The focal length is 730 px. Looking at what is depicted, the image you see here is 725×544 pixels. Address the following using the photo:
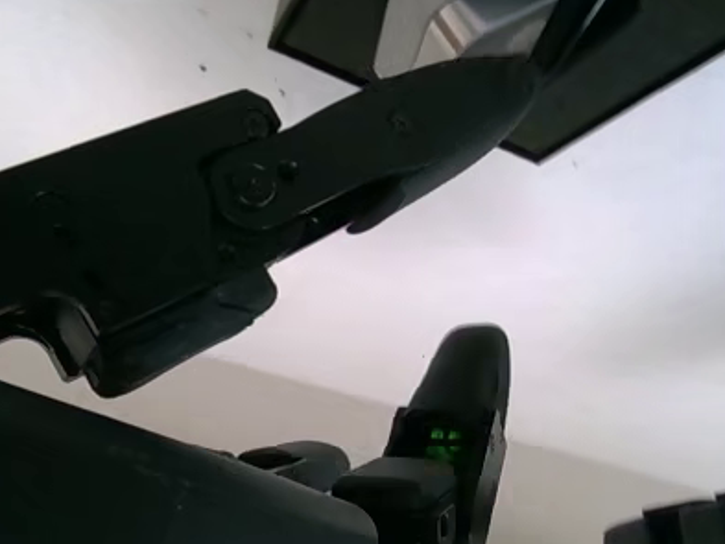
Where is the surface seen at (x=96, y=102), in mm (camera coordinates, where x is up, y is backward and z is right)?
(70, -299, -110)

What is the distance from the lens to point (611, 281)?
380 mm

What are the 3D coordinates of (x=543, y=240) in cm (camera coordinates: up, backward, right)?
(1.4, -35.2, 8.5)

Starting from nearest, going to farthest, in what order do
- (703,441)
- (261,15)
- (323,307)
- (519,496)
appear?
(261,15) → (323,307) → (703,441) → (519,496)

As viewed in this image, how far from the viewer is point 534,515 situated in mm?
1021

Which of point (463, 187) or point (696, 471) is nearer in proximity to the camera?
point (463, 187)

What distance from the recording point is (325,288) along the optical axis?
46.2 cm

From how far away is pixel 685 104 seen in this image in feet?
0.806

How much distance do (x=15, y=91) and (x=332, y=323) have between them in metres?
0.281

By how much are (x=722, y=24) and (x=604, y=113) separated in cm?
3.7

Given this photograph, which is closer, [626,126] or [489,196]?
[626,126]

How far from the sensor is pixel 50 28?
0.855ft

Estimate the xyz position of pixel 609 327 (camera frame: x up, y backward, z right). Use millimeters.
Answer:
(-34, -439, 147)

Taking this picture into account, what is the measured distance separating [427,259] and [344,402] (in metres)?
0.395

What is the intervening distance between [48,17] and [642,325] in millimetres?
343

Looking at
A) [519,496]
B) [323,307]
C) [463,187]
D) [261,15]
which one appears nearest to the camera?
[261,15]

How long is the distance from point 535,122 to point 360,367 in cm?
44.8

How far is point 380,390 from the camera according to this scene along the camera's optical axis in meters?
0.687

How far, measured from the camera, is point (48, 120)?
0.320 m

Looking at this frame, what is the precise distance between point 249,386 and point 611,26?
0.629 meters

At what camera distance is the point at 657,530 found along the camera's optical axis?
0.289 metres

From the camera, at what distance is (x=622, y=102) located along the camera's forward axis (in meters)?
0.186
